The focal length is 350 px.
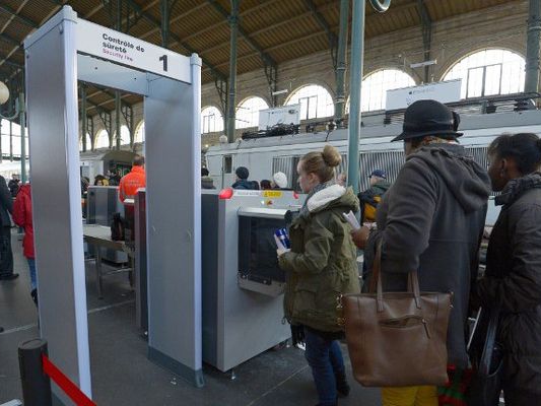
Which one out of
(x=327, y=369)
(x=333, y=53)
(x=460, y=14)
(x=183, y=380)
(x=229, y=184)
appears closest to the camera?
(x=327, y=369)

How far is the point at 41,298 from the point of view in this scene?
2127 millimetres

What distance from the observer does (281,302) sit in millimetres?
2970

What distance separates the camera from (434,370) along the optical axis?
1.20 m

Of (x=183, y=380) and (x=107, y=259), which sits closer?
(x=183, y=380)

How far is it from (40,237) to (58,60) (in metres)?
1.00

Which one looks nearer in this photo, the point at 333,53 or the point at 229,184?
the point at 229,184

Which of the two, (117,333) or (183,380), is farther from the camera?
(117,333)

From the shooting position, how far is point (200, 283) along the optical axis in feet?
8.13

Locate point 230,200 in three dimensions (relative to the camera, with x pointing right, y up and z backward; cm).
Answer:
(-28, 2, -251)

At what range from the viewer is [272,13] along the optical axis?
584 inches

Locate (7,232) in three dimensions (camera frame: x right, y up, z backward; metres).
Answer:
(-3.67, -0.42, -4.89)

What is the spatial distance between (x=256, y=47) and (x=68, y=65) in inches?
670

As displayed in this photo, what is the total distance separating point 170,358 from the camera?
2.70 meters

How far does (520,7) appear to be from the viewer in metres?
11.9

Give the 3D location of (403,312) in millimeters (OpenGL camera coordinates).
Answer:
(460, -378, -1205)

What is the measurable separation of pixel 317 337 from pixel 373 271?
86 centimetres

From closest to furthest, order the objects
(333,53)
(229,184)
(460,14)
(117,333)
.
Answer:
(117,333), (229,184), (460,14), (333,53)

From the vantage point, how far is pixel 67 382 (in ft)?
3.79

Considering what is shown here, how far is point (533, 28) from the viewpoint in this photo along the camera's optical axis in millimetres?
6938

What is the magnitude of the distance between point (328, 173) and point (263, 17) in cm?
1534

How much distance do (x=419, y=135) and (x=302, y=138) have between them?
6.87 meters

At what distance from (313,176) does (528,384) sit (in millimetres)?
1302
